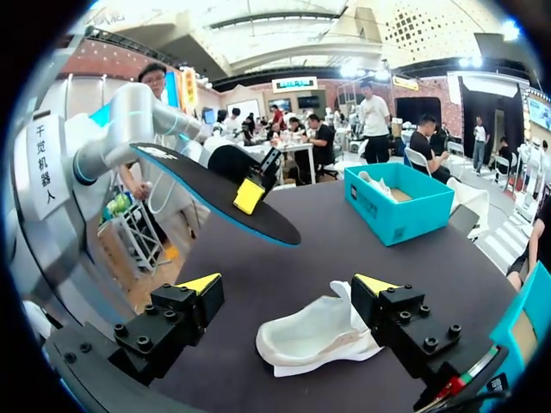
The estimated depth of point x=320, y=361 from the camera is 20.5 cm.
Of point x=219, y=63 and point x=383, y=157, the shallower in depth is point x=383, y=157.
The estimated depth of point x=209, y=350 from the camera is 26.6 cm.
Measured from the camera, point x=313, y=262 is 47.4 cm away.
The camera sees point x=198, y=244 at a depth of 61.9 cm.
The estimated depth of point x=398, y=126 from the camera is 422.8 cm.
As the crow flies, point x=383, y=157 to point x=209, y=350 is 284.9 cm.
